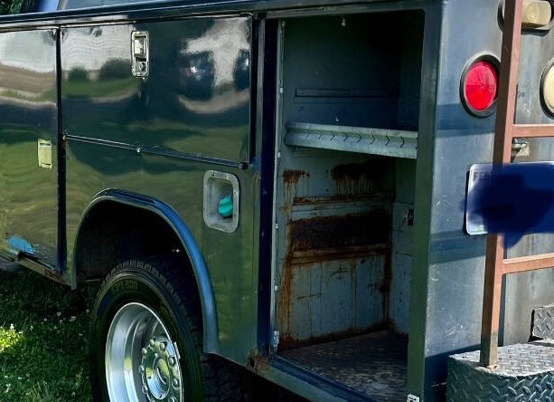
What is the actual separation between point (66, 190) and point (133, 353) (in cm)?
81

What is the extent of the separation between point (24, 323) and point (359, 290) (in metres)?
3.07

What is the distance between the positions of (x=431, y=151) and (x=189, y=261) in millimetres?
1409

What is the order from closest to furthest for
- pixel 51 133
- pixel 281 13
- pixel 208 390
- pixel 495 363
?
pixel 495 363 → pixel 281 13 → pixel 208 390 → pixel 51 133

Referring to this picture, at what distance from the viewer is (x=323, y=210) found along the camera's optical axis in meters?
2.93

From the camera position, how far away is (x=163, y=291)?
131 inches

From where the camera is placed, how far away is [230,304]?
296cm

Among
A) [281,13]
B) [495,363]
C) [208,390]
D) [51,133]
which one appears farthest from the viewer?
[51,133]

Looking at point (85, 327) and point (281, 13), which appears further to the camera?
point (85, 327)

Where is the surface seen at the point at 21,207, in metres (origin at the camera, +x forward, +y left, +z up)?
(4.47, 1.32, -0.03)

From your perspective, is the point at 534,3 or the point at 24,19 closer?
the point at 534,3

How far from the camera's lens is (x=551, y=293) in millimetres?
2523

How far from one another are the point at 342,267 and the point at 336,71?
2.28ft

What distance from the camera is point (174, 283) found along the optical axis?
10.8 feet

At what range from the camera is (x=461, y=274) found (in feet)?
7.41

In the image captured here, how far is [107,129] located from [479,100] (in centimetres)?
188

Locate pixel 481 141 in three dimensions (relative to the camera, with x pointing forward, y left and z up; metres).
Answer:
(2.20, -0.54, 0.16)

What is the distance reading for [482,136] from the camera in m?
2.20

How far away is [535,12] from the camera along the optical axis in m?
2.23

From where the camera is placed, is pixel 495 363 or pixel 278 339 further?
pixel 278 339

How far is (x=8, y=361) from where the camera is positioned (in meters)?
4.86

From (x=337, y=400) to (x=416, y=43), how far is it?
122cm

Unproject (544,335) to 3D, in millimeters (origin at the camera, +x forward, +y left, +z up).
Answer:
(2511, -793, -396)
